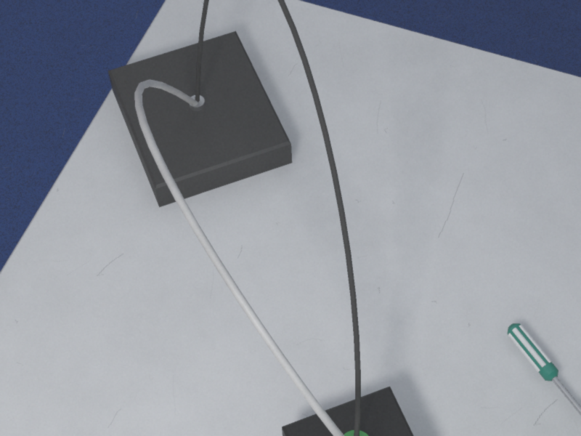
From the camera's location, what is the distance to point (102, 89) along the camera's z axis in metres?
1.902

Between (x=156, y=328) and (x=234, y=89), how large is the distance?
213mm

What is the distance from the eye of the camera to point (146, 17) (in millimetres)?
1982

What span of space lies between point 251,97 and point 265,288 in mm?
165

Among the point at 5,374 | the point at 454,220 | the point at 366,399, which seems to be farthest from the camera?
the point at 454,220

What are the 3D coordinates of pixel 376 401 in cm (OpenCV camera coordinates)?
(5.8, 12.3, 82.4)

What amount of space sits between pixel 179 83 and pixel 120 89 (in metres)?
0.048

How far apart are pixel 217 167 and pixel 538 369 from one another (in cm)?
28.9

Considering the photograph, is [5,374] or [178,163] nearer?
[5,374]

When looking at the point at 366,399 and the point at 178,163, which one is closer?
the point at 366,399

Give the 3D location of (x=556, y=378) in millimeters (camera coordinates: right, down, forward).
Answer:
(190, 114, 873)

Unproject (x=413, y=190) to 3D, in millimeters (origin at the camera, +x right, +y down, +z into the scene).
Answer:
(98, -22, 976)

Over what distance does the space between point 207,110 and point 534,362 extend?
0.327 m

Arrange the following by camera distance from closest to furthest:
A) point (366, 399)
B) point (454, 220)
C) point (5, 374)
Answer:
1. point (366, 399)
2. point (5, 374)
3. point (454, 220)

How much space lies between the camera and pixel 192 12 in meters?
1.088

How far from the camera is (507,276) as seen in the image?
93.0 cm

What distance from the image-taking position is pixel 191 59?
1018mm

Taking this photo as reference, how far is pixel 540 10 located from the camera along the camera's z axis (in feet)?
6.445

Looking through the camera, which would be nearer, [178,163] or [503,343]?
[503,343]

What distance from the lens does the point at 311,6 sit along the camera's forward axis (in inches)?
42.82

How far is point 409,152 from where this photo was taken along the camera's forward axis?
3.268 ft

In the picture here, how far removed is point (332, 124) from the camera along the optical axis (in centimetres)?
101.4

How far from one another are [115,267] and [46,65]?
1055mm
